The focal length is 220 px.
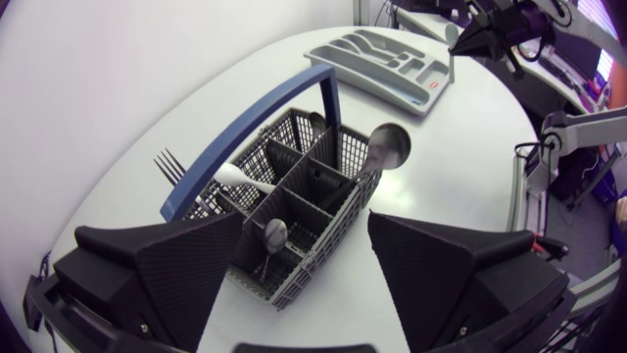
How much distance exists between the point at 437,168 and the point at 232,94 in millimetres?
537

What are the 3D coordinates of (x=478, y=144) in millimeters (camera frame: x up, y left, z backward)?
(34, -382, -377)

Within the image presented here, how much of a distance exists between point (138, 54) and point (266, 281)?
0.636 metres

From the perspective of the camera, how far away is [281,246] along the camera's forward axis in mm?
209

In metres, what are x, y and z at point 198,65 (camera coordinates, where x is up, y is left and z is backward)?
(0.308, 0.344, -0.618)

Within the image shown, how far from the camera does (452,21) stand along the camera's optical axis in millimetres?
924

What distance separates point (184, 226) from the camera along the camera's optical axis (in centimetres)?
6.5

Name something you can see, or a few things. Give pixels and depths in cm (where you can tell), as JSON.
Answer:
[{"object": "small spoon", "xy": [276, 232], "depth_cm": 20.6}, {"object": "fork", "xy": [168, 164]}, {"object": "white spoon", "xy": [240, 178], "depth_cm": 26.4}, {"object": "large spoon", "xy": [389, 145], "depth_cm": 18.7}]

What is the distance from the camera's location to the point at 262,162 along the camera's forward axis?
31.6 cm

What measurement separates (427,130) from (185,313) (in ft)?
1.589

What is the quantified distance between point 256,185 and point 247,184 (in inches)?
0.48

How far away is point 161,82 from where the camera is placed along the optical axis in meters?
0.539

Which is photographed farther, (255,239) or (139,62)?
(139,62)

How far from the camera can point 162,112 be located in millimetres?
585

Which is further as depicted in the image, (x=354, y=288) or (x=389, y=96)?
(x=389, y=96)

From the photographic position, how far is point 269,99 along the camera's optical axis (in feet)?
0.562

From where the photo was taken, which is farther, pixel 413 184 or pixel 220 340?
pixel 413 184

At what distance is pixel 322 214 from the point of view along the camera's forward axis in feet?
0.742
